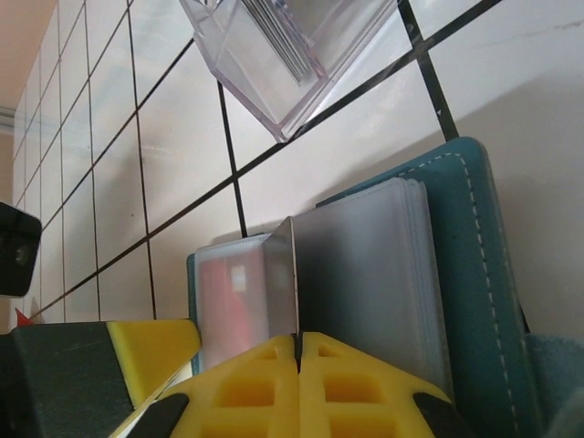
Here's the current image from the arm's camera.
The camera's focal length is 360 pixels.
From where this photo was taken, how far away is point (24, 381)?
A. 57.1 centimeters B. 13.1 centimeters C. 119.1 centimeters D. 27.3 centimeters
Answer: B.
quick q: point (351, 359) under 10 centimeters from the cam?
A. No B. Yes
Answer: B.
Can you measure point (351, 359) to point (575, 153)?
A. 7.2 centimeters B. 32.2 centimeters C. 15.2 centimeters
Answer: A.
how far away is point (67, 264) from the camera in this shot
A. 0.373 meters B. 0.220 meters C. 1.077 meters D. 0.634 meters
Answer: A.
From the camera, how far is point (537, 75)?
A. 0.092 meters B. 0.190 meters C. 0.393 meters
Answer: A.
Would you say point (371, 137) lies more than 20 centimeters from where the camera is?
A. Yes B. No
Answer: B.
